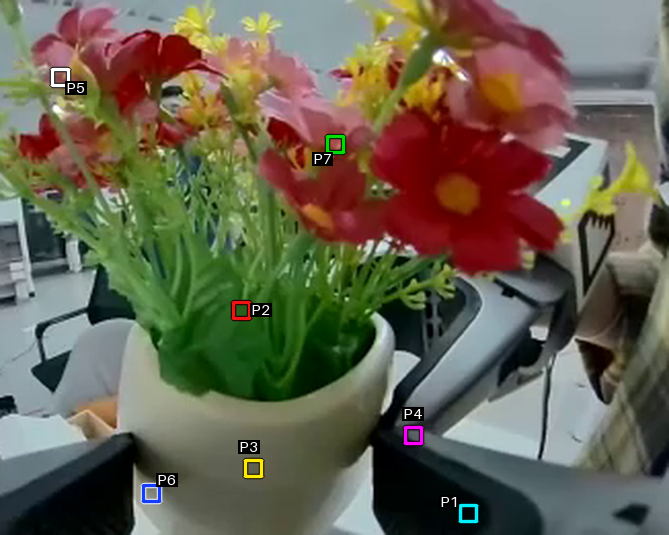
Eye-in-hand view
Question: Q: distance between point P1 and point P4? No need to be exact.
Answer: roughly 2cm

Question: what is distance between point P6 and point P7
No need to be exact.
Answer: roughly 8cm

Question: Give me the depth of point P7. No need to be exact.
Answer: roughly 5cm

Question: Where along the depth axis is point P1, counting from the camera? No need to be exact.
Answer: roughly 4cm

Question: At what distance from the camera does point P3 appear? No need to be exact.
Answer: roughly 5cm

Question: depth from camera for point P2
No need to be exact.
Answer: roughly 6cm

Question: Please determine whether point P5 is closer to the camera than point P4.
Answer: yes

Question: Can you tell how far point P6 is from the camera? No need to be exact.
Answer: roughly 5cm

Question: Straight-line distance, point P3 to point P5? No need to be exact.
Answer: roughly 8cm

